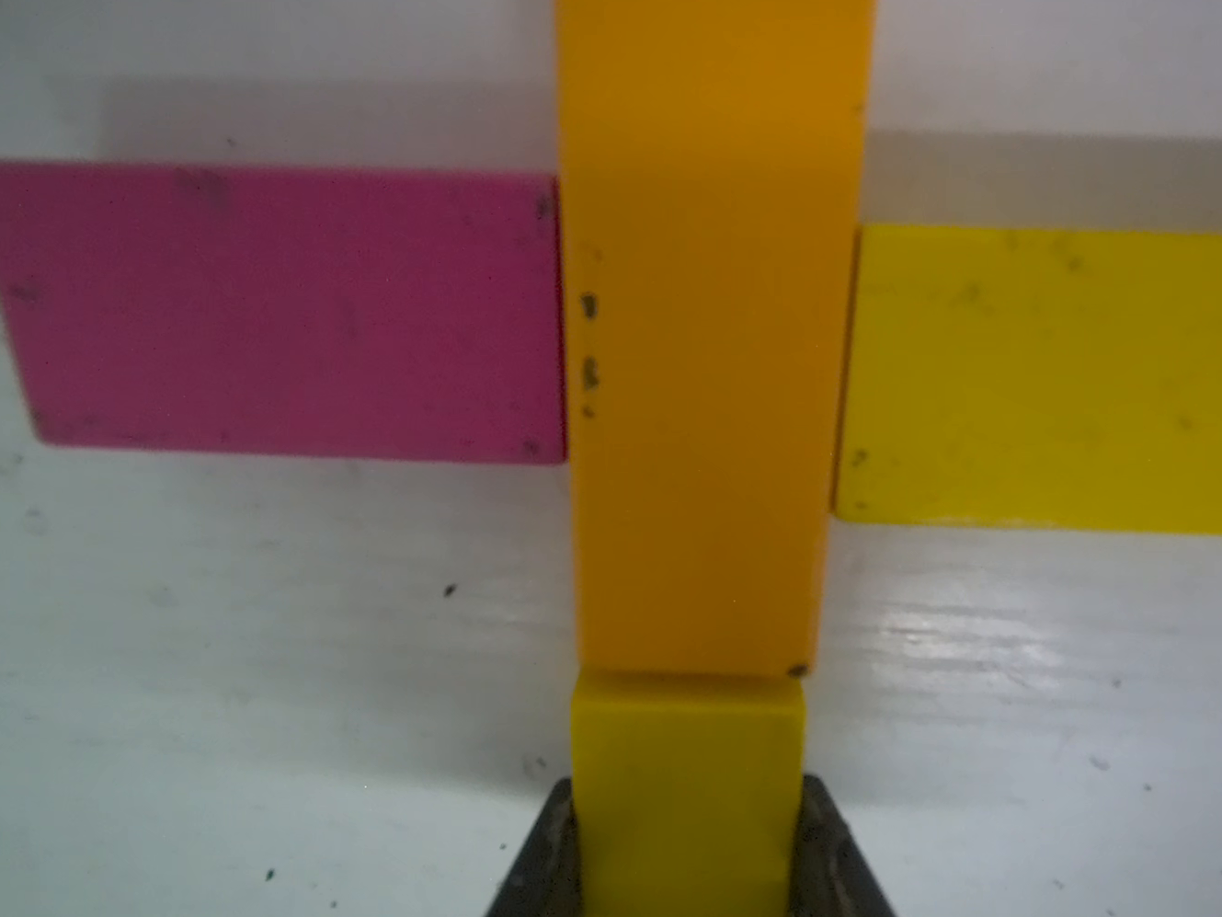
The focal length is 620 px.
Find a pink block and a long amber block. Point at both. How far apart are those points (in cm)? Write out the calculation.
Pink block: at (278, 314), depth ≈ 6.5 cm
Long amber block: at (708, 296), depth ≈ 6.3 cm
Difference across the image ≈ 4.5 cm
Depth difference = 6.5 - 6.3 = 0.2 cm
Straight-line distance = √(difference across the image² + depth difference²) = √(4.5² + 0.2²) = 4.5 cm
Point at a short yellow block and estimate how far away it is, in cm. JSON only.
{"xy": [682, 754], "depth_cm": 7.7}
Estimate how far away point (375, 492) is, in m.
0.086
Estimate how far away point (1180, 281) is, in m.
0.061
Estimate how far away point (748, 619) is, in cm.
7.3
